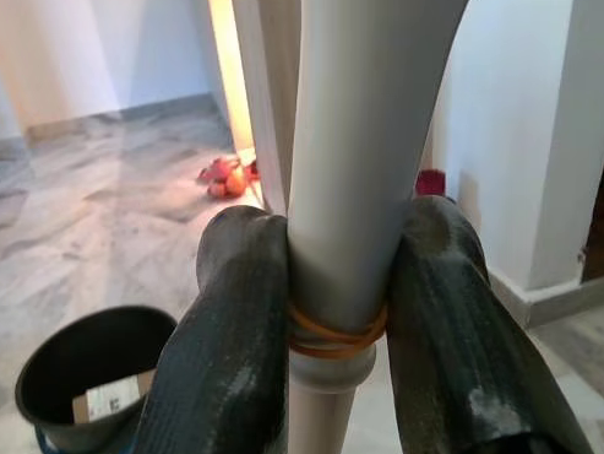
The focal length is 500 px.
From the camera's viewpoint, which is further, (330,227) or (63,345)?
(63,345)

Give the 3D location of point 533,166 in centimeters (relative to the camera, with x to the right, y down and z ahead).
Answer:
(47.8, -12.6, 102.8)

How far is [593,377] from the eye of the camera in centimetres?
106.9

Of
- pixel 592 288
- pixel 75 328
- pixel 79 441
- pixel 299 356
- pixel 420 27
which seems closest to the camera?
pixel 420 27

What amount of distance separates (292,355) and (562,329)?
50.33 inches

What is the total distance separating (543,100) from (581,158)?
146 mm

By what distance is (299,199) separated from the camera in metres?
0.081

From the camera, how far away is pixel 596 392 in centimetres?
103.7

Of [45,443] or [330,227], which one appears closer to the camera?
[330,227]

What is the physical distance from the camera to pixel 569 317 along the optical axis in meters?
1.219

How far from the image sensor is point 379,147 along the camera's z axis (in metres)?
0.072

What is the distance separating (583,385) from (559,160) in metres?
0.473

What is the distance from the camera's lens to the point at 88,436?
810mm

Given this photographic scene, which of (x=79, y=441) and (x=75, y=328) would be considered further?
(x=75, y=328)

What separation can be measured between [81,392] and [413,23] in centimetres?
109.2

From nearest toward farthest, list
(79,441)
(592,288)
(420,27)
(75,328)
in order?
(420,27), (79,441), (75,328), (592,288)

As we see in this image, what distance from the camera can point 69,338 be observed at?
0.971 meters

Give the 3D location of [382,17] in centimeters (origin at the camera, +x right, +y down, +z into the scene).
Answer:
(1.0, -2.6, 6.0)

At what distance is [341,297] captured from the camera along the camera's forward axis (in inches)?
3.38

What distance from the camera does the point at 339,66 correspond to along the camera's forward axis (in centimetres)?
6.5

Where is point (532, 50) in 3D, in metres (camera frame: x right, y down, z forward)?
(0.446, -0.341, 0.953)

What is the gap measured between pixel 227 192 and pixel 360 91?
1.935 meters

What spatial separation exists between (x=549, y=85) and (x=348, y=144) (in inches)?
39.93
